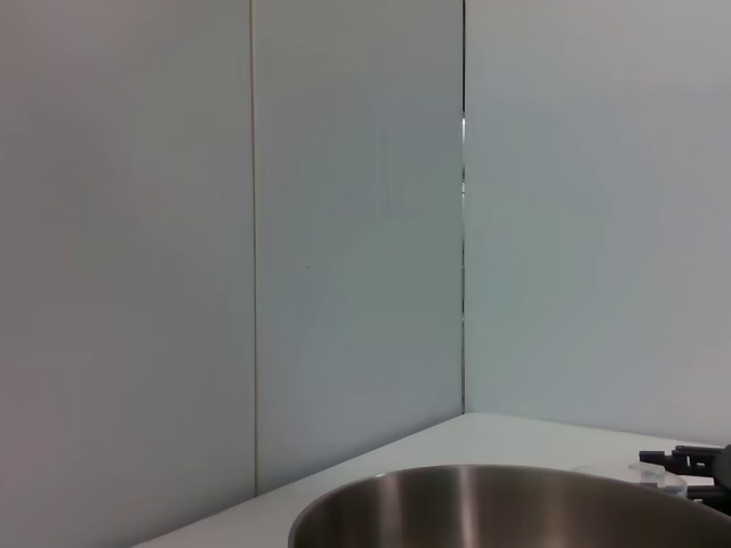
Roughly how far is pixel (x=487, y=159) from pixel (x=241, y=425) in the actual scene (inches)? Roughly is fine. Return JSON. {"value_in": 20}
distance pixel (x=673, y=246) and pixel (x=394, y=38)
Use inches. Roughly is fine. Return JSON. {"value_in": 16}
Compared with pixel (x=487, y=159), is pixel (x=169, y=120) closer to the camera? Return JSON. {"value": true}
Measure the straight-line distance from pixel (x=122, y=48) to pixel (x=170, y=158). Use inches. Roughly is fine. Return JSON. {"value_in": 3}
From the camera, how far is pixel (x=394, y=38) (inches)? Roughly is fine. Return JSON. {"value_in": 32}
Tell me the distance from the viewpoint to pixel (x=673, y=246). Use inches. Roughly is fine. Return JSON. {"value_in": 32}
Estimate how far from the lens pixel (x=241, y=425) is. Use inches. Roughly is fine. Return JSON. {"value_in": 25}
